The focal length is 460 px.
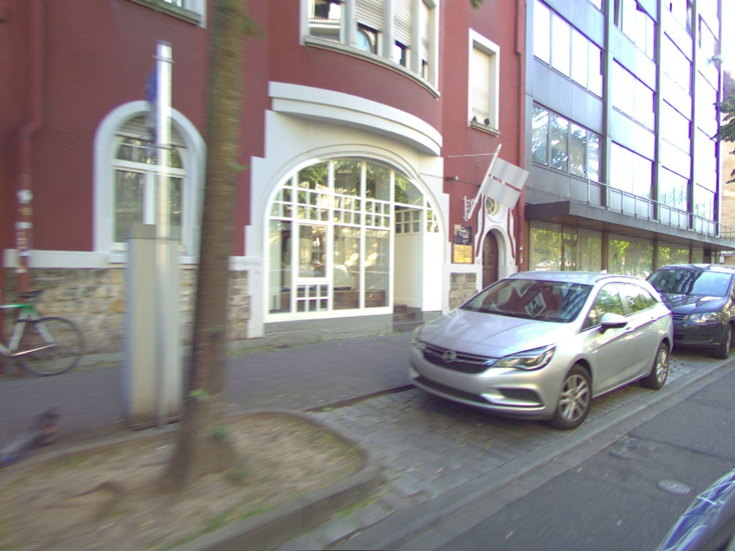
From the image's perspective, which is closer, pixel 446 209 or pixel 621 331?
pixel 621 331

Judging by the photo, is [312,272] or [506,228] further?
[506,228]

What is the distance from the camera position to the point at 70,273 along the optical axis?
221 inches

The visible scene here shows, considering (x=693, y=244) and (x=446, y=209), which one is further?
(x=693, y=244)

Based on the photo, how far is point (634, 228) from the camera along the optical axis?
1798 cm

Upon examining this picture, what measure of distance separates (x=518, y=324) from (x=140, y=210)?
549 centimetres

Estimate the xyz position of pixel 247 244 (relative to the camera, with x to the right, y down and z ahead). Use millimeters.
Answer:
(-1970, -488, 7381)

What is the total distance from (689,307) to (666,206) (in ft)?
54.2

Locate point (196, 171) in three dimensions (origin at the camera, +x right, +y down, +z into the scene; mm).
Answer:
(-2596, -1509, 6782)

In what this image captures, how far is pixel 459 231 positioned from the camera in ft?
36.7

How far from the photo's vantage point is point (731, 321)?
8.48m

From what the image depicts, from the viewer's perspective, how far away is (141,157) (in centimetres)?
689

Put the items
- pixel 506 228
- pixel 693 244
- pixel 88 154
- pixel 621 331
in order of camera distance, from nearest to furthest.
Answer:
pixel 621 331 → pixel 88 154 → pixel 506 228 → pixel 693 244

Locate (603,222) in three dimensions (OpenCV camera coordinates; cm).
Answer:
(796, -172, 1583)

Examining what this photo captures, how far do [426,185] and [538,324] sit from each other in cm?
629

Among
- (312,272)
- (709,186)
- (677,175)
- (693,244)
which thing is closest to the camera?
(312,272)

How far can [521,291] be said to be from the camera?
658 cm

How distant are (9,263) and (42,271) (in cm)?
34

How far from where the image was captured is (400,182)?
10244 mm

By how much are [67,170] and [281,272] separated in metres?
3.90

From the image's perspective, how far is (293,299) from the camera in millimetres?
7970

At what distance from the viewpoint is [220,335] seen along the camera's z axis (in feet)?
23.0

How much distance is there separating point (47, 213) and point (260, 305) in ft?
10.6
